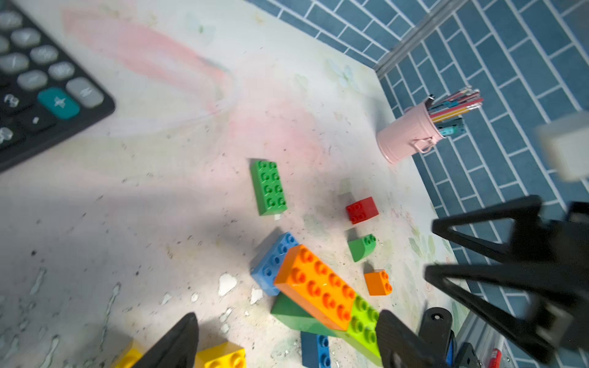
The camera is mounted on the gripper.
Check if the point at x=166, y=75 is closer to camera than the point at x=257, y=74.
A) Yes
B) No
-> A)
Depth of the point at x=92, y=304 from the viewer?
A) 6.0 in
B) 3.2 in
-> A)
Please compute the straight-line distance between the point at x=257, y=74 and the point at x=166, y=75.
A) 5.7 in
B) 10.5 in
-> A)
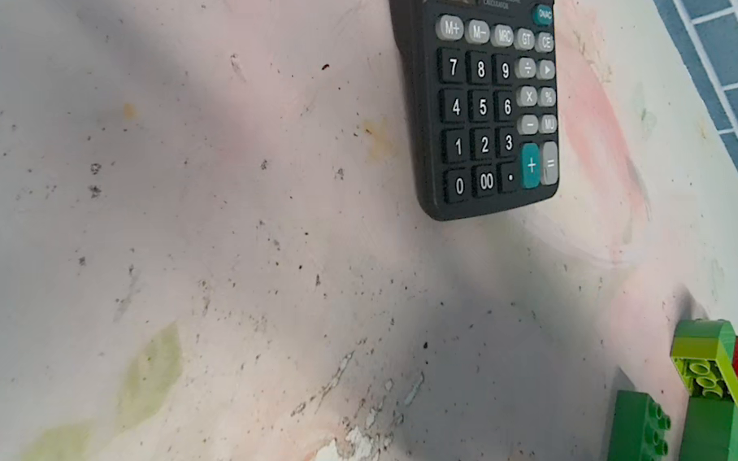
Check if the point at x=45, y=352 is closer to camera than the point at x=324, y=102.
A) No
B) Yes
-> B)
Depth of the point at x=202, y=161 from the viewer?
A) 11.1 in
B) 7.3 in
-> B)
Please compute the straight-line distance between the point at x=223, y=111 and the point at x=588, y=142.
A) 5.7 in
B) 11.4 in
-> B)
